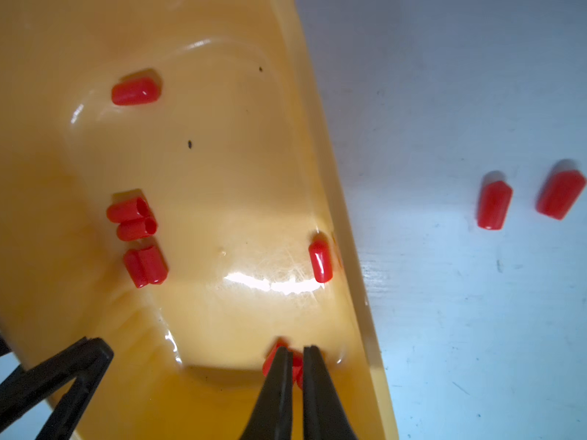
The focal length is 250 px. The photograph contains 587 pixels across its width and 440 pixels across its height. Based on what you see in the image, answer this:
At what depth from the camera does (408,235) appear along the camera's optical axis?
0.475 ft

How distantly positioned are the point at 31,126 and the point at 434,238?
9.05 inches

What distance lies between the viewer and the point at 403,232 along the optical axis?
0.474ft

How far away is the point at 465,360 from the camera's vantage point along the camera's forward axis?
166mm

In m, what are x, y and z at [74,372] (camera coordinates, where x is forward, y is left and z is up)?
(0.103, 0.092, -0.060)

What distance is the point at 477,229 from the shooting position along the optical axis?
14.0 cm

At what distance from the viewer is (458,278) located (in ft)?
0.490

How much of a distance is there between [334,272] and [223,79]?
4.69 inches

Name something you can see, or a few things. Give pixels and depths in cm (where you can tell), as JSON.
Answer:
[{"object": "tabletop", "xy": [475, 343], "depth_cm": 16.1}, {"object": "red sleeve", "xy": [298, 365]}]

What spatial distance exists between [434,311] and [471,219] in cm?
5.8

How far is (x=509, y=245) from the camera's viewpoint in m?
0.140

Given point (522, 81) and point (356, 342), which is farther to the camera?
point (356, 342)

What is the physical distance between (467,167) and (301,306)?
122 mm

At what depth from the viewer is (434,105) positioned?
0.124 metres

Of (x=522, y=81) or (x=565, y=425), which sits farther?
(x=565, y=425)

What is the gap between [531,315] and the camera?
0.151m

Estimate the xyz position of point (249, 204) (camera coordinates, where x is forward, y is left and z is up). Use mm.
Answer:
(147, 26, 8)

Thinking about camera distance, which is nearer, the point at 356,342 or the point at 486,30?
the point at 486,30
